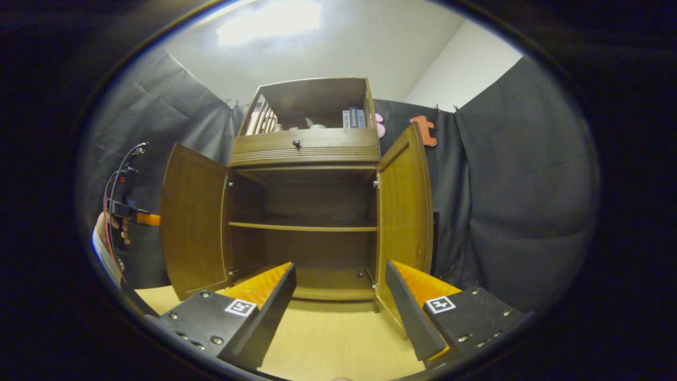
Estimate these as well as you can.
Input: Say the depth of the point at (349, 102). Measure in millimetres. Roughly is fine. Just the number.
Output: 873
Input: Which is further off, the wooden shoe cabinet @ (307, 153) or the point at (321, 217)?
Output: point at (321, 217)
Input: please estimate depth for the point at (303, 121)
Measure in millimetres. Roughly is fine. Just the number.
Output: 1001
